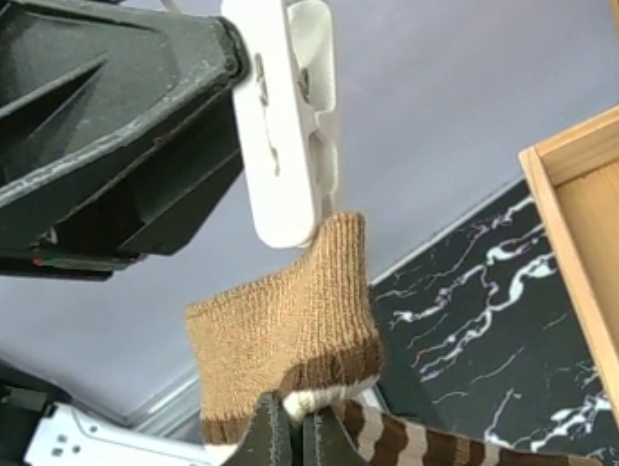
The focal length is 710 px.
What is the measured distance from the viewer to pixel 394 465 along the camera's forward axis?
0.523 feet

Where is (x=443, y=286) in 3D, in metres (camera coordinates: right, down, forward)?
(0.127, 0.052, 0.673)

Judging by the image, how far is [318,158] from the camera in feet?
0.47

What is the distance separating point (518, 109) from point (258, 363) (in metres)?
0.61

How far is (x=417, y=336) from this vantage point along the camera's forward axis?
2.147ft

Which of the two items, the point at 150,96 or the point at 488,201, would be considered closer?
the point at 150,96

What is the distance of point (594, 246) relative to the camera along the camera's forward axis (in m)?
0.60

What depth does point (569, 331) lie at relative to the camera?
574 millimetres

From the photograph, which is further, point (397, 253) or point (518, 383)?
point (397, 253)

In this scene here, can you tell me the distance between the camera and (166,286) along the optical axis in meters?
0.72

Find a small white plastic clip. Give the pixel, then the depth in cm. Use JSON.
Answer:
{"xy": [278, 114], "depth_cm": 14.0}

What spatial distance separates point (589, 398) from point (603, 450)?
43mm

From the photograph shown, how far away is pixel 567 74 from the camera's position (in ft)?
2.29

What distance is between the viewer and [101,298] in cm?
70.8

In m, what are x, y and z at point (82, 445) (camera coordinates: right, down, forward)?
(-0.160, 0.149, 0.482)

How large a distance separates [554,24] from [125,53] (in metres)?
0.59

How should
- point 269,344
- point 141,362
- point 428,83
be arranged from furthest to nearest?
point 141,362
point 428,83
point 269,344

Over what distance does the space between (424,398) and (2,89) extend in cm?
50.0
